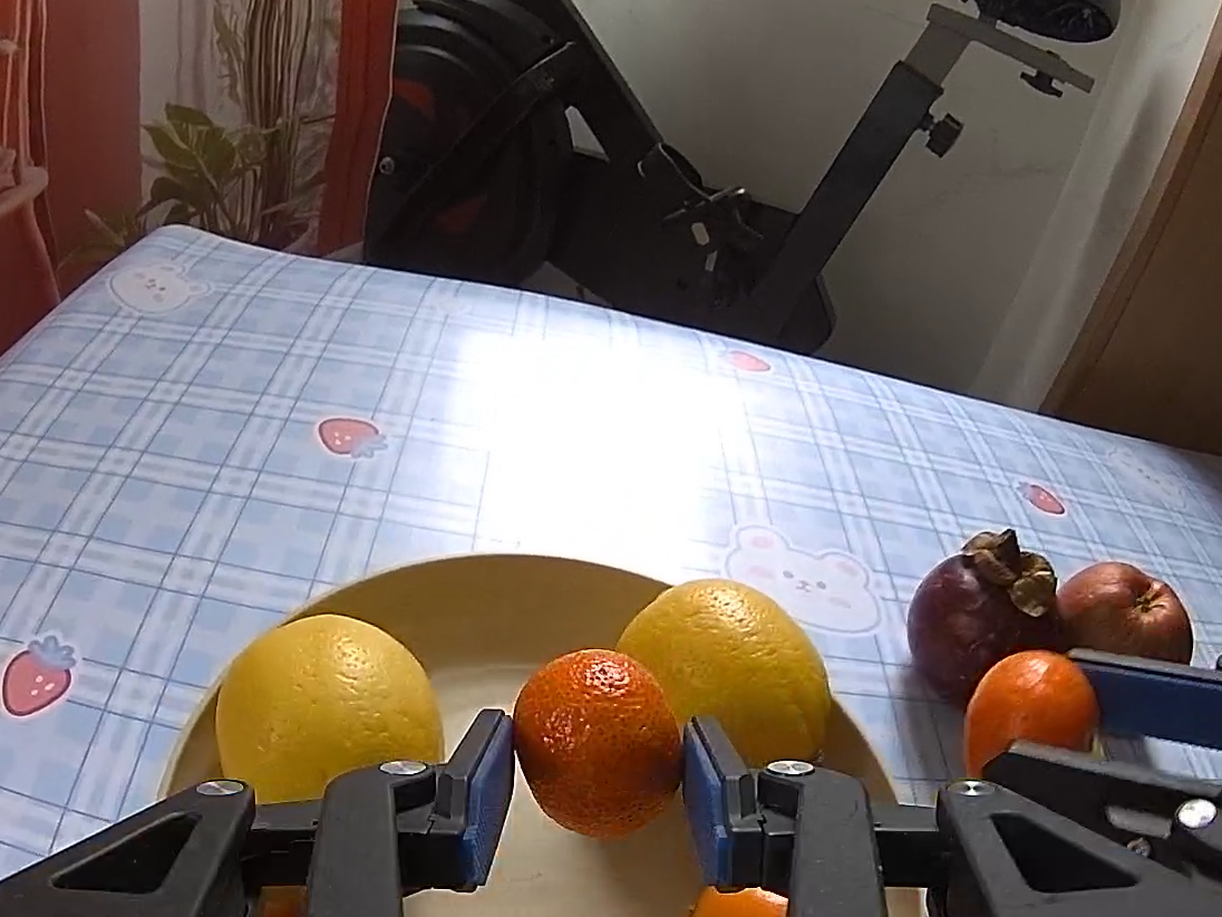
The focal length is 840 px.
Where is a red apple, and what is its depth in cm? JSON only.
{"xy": [1126, 614], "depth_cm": 26.7}
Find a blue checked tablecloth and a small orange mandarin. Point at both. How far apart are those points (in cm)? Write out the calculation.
Blue checked tablecloth: at (500, 404), depth ≈ 37.1 cm
Small orange mandarin: at (597, 739), depth ≈ 13.9 cm
Difference across the image ≈ 10.1 cm
Depth difference = 37.1 − 13.9 = 23.2 cm
Straight-line distance = √(difference across the image² + depth difference²) = √(10.1² + 23.2²) = 25.3 cm
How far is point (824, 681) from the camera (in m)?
0.225
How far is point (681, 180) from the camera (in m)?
0.802
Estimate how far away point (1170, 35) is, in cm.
63.3
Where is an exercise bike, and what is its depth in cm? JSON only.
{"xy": [588, 57], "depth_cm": 95.4}
